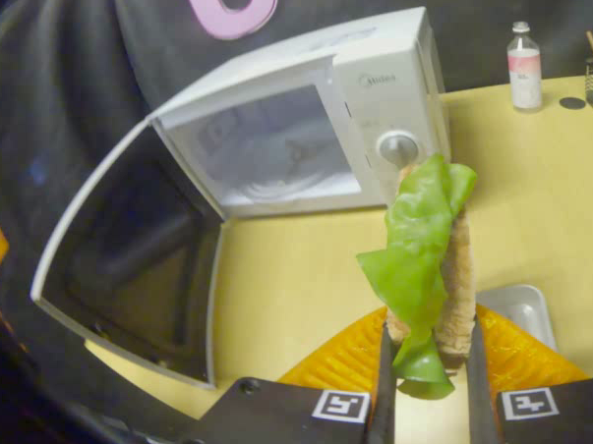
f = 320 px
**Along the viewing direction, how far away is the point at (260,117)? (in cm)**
52.7 cm

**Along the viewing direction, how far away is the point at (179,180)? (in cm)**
47.6 cm

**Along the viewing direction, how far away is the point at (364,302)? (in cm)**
35.4 cm

